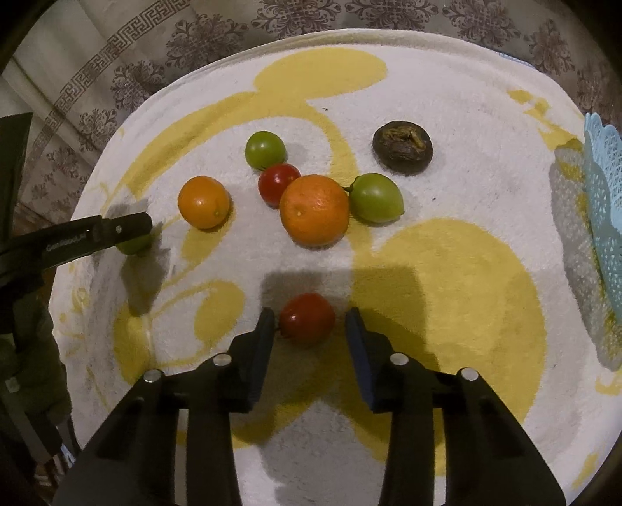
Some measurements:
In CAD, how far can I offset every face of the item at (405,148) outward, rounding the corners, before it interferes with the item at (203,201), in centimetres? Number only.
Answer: 10.1
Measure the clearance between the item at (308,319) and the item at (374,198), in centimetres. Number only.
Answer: 4.8
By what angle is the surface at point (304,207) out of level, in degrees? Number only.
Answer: 22
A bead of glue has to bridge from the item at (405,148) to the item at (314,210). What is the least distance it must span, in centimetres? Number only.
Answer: 3.9
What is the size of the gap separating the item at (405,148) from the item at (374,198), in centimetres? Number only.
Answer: 1.9
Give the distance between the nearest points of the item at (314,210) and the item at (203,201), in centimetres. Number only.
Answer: 4.8
